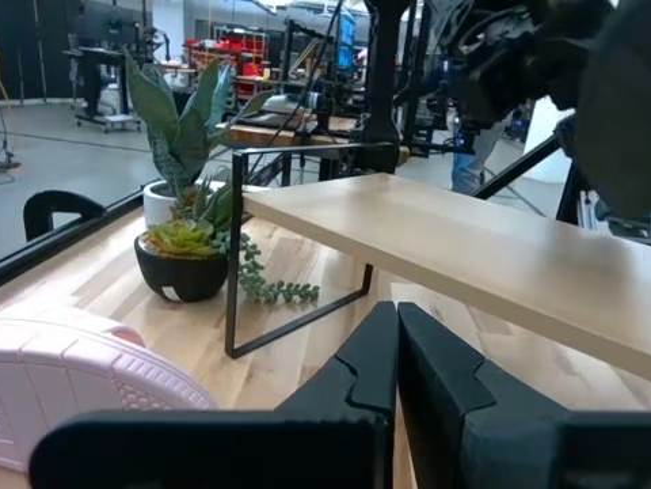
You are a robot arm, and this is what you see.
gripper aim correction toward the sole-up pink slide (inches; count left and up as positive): 7.6, -3.4
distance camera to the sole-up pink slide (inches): 9.2
